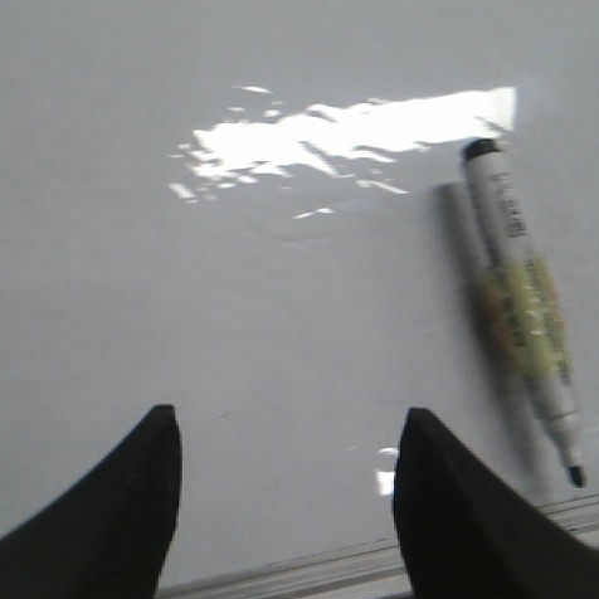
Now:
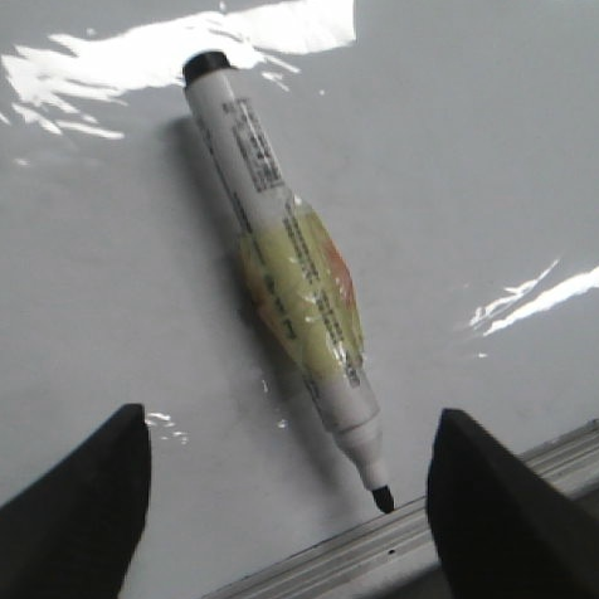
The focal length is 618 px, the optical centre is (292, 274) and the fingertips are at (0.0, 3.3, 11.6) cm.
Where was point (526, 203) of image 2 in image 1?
out of view
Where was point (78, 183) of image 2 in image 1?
[377, 222]
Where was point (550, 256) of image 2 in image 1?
out of view
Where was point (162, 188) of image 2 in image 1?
[431, 231]
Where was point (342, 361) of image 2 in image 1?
[557, 367]
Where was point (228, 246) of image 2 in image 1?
[470, 277]
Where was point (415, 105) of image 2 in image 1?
out of view
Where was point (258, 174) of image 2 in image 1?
[509, 225]
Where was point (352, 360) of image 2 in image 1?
[566, 366]
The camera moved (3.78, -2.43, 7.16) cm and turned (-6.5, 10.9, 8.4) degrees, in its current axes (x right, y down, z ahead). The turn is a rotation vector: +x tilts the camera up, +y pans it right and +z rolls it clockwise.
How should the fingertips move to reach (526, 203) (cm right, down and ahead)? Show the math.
In image 1: out of view, so can't triangulate
Estimated depth ≈ 20.5 cm
Right of the camera = (x - centre x) * depth / focal length = (526 - 292) * 20.5 / 618 = 7.8 cm
Down from the camera = (y - centre y) * depth / focal length = (203 - 274) * 20.5 / 618 = -2.4 cm
From the fingertips = (right, down, depth) - fingertips = (7.8, -2.4, 20.5) - (0.0, 3.3, 11.6) = (7.8, -5.7, 8.9) cm
Between the fingers? no
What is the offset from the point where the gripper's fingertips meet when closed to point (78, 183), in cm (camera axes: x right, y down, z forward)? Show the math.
In image 1: (377, 222)
Lens distortion: small
Corrected for the turn = (377, 222) rotated by (6.5, -10.9, -8.4) degrees = (246, 148)
Parallax in x = 246 - 78 = 168 px
Pixels from centre = 246 - 292 = -46 px
Depth = (focal length * move right - pixels from centre * move ahead) / parallax = (618 * 3.78 - (-46) * 7.16) / 168 = (2336.04 - (-329.36)) / 168 = 2665.4 / 168 = 15.9 cm
Right of the camera = (x - centre x) * depth / focal length = (78 - 292) * 15.9 / 618 = -5.5 cm
Down from the camera = (y - centre y) * depth / focal length = (183 - 274) * 15.9 / 618 = -2.3 cm
From the fingertips = (right, down, depth) - fingertips = (-5.5, -2.3, 15.9) - (0.0, 3.3, 11.6) = (-5.5, -5.6, 4.3) cm
Between the fingers? no
